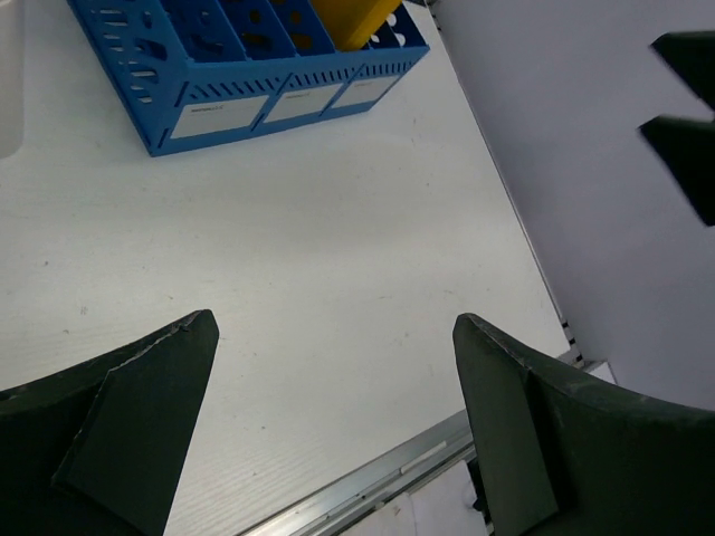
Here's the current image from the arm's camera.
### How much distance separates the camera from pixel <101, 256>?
Around 358 millimetres.

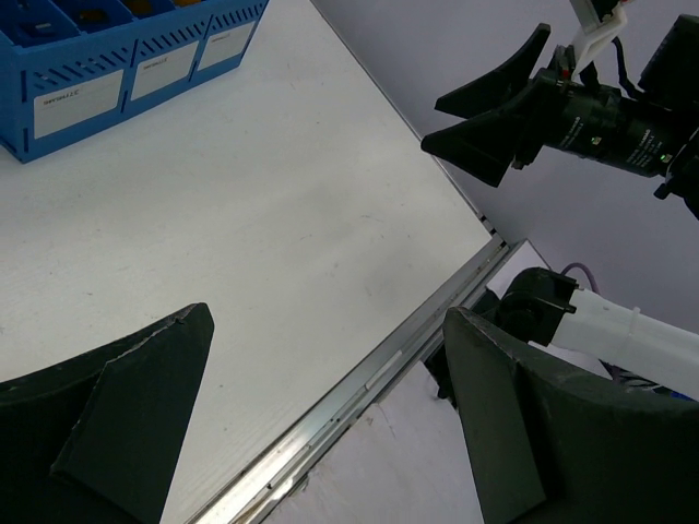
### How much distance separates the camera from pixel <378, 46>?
Around 799 millimetres.

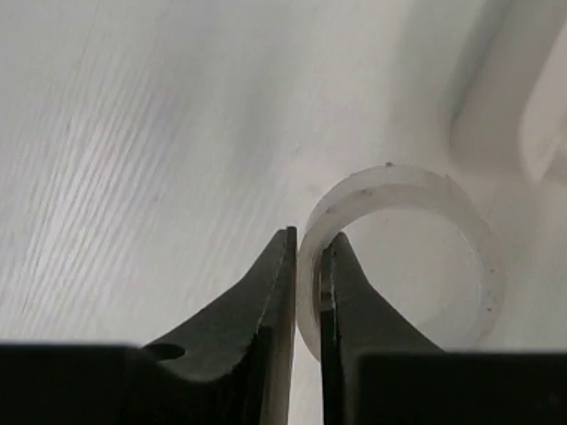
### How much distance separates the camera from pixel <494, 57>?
Around 264 millimetres.

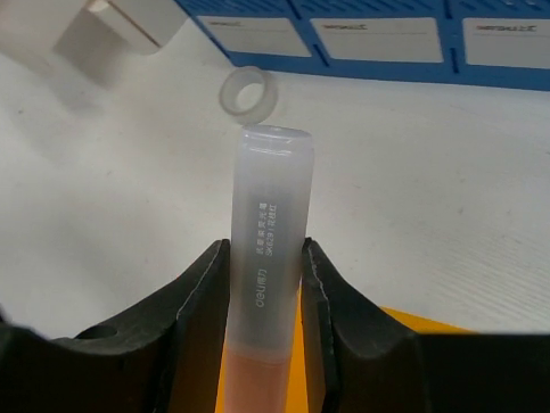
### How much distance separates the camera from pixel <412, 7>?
Around 265 millimetres.

